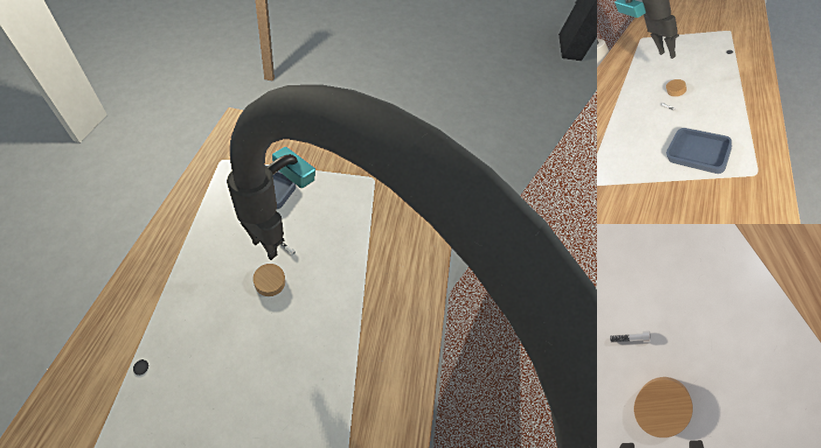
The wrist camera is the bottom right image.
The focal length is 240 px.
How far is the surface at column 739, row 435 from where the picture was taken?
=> 26.7 cm.
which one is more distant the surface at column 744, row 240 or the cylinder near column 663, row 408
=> The surface at column 744, row 240.
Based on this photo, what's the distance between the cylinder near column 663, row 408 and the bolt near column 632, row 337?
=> 8.0 cm.
